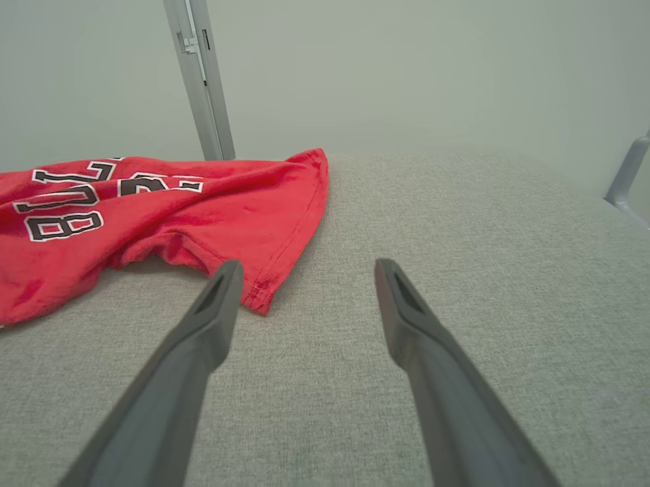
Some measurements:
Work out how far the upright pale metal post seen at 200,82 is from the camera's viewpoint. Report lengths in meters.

I'd estimate 0.655 meters.

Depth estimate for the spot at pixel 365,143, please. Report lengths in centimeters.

That's 77.3 centimeters.

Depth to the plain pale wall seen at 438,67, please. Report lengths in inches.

The plain pale wall seen at 438,67 sits about 27.2 inches away.

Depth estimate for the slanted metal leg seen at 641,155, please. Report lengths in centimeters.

That's 83.6 centimeters.

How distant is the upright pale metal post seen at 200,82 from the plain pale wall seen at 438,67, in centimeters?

Straight line: 48.5 centimeters.

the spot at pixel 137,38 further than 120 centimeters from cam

no

